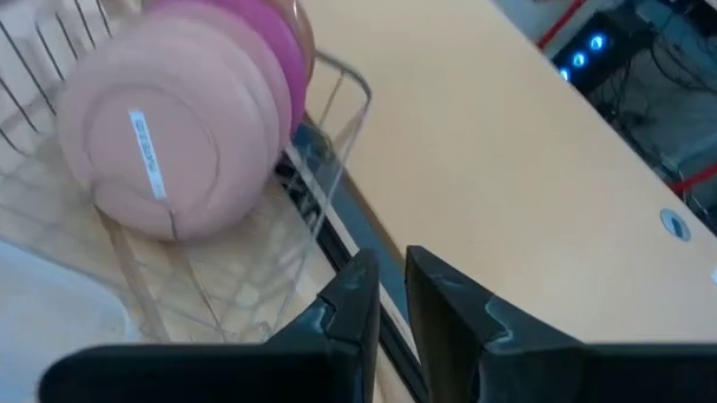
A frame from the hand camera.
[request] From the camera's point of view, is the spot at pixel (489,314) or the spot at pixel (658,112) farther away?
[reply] The spot at pixel (658,112)
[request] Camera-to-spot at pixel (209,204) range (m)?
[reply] 0.388 metres
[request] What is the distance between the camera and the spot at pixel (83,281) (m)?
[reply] 0.353 metres
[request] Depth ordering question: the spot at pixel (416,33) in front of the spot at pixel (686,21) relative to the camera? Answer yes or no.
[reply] Yes
